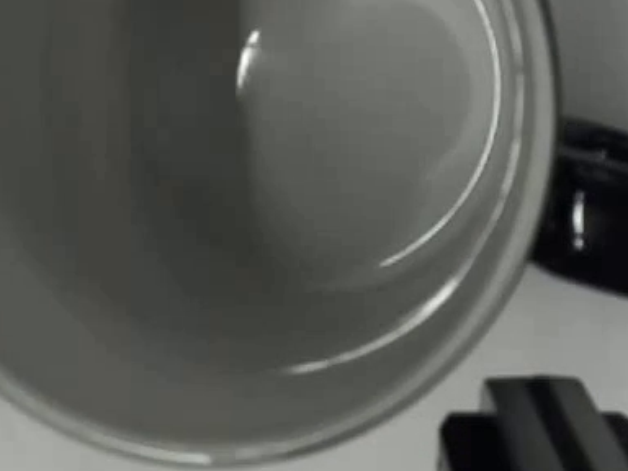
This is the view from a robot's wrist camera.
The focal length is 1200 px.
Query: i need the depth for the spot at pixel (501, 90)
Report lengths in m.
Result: About 0.221 m from the camera.
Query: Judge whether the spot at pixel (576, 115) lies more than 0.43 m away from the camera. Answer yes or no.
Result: no
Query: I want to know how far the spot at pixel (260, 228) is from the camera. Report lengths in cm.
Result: 23.3 cm or so.
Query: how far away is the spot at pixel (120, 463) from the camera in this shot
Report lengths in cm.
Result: Roughly 24.8 cm from the viewpoint.
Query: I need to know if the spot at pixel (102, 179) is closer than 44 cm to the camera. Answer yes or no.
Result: yes
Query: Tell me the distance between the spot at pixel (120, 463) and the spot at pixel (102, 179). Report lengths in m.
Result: Close to 0.064 m.
